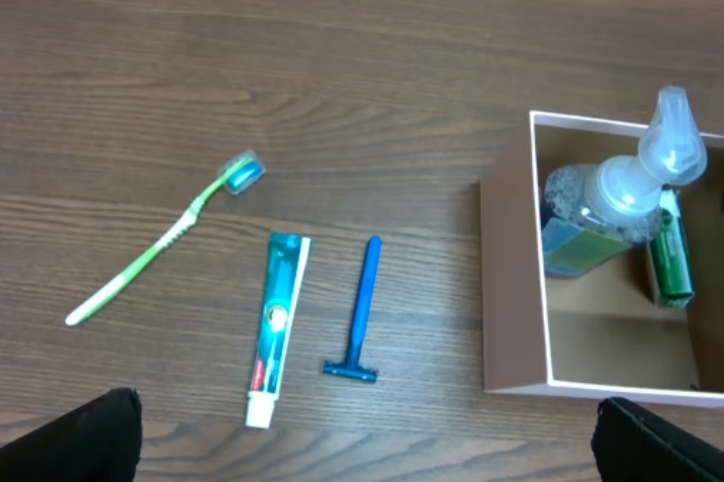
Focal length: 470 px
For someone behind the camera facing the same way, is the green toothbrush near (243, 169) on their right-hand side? No.
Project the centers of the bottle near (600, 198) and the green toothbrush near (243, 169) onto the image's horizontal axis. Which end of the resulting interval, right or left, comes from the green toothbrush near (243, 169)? Left.
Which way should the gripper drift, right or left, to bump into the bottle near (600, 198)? Right.
